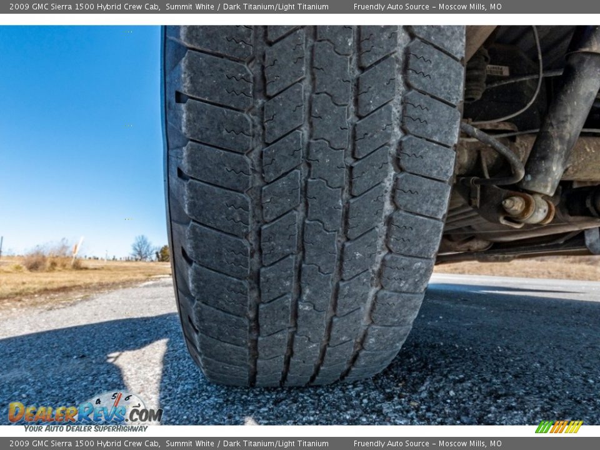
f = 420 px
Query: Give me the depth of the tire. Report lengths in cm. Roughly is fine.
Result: 38 centimetres
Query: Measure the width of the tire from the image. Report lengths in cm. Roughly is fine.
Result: 25 centimetres
